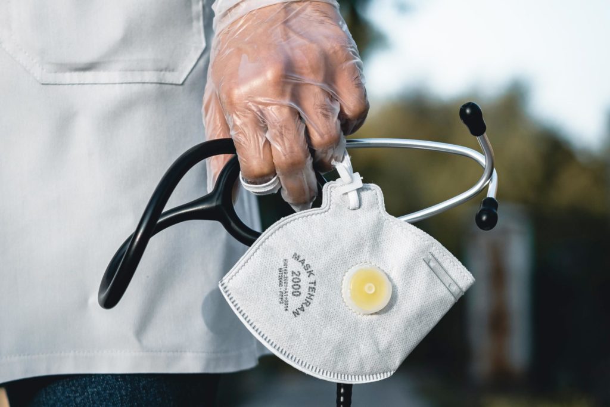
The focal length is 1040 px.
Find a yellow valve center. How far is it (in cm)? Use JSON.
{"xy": [366, 289], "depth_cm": 63.1}
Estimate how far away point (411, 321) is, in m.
0.655
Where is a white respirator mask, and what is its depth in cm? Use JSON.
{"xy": [344, 284], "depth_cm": 63.2}
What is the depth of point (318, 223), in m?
0.632
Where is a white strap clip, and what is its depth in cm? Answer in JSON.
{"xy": [349, 180], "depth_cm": 64.1}
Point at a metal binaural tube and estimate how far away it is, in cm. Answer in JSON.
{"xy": [448, 149], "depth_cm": 69.3}
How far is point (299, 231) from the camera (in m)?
0.628
